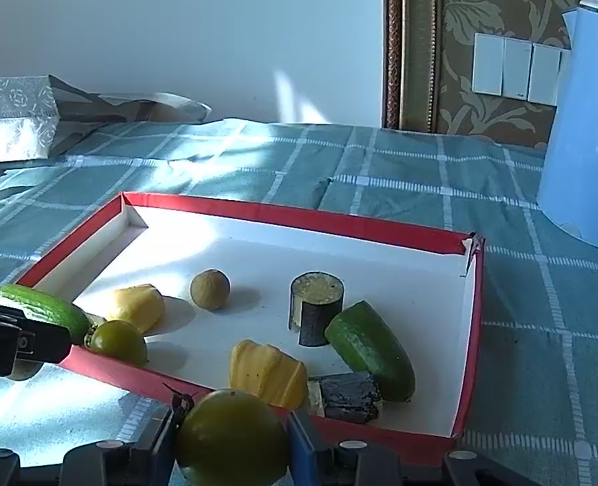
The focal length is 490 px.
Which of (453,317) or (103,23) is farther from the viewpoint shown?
(103,23)

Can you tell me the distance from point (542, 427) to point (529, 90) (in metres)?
0.565

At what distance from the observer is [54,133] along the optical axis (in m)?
0.602

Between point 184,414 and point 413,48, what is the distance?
2.186 ft

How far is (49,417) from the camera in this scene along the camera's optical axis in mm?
266

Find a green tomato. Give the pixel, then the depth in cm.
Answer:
[231, 442], 11.9 cm

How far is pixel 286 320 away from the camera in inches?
13.41

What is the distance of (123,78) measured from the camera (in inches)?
34.35

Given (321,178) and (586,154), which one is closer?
(586,154)

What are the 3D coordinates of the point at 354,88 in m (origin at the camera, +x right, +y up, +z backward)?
(0.095, 0.253, -0.798)

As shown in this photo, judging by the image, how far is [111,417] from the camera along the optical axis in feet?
0.884

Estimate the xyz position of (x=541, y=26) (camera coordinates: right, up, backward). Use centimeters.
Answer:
(35.9, 31.9, -62.4)

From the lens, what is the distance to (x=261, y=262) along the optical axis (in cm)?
39.8

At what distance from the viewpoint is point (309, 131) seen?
666mm

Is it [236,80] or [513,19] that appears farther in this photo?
[236,80]

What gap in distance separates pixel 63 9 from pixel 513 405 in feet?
3.153

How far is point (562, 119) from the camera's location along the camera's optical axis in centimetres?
45.8
